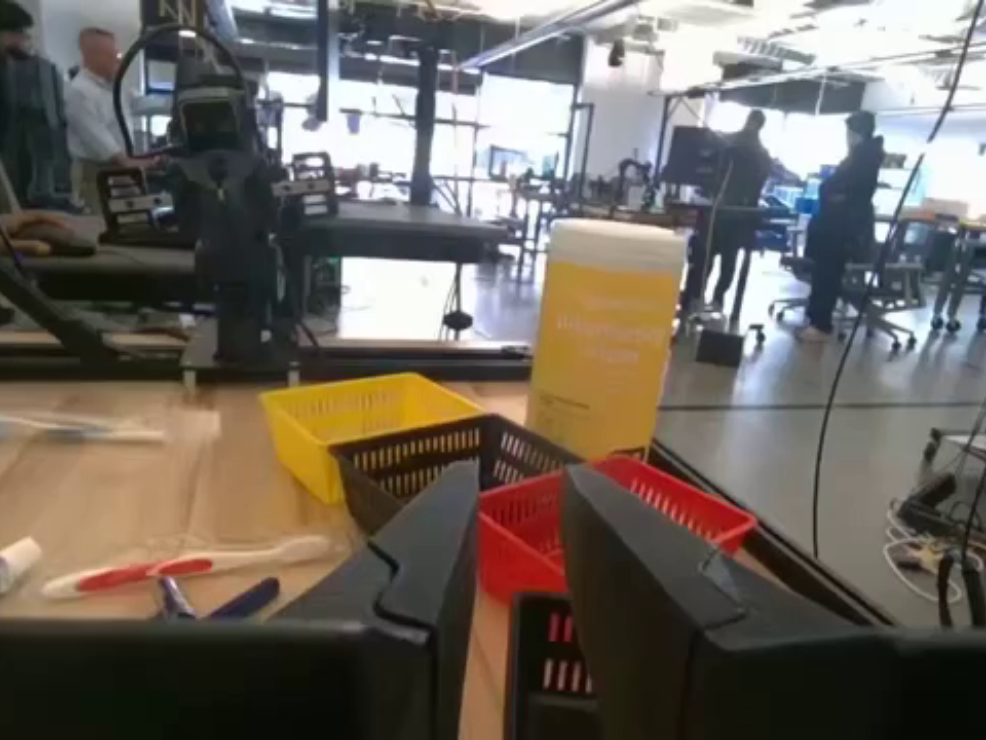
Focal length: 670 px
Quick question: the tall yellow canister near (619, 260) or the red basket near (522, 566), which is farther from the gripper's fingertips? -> the tall yellow canister
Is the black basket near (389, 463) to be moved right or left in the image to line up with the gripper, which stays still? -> right
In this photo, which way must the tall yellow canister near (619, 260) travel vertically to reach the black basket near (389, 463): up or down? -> down
